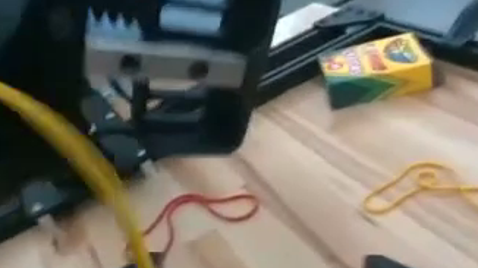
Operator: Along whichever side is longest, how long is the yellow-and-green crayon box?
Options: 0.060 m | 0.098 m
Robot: 0.098 m
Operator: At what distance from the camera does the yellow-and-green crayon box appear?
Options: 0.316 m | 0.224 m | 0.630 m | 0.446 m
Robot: 0.446 m
